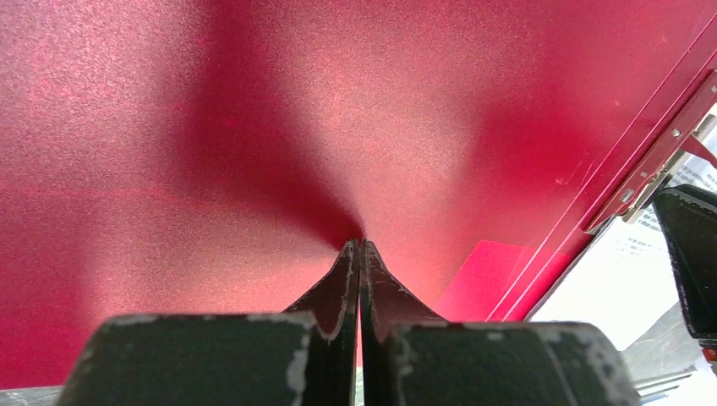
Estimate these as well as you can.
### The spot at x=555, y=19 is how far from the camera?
The distance between the camera and the spot at x=555, y=19 comes out to 128 mm.

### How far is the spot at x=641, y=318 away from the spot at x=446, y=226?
The distance from the spot at x=641, y=318 to the spot at x=446, y=226 is 298 mm.

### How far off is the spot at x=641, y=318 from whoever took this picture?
In this image, the depth of the spot at x=641, y=318 is roughly 339 mm.

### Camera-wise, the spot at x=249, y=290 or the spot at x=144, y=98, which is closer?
Checking the spot at x=249, y=290 against the spot at x=144, y=98, the one with less depth is the spot at x=144, y=98.

